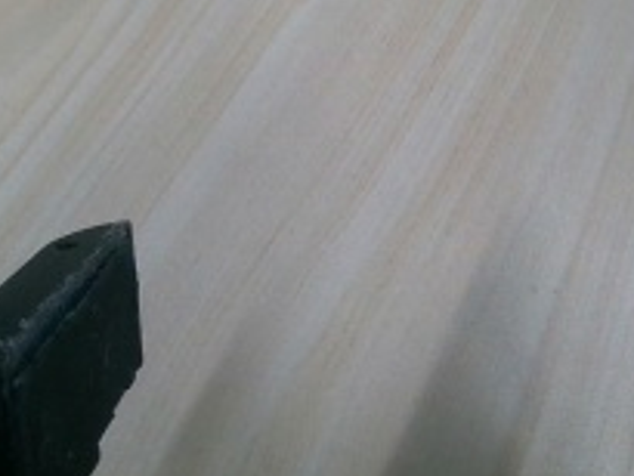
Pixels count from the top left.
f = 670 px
the spot at pixel (279, 264) depth estimate (inches) = 5
distance from camera to the spot at pixel (227, 295) (inches) = 5
distance camera to the spot at pixel (156, 221) (inches) = 6
the spot at pixel (134, 97) distance from viewpoint (inches) = 6
lens-to-spot at pixel (357, 295) distance (inches) = 5
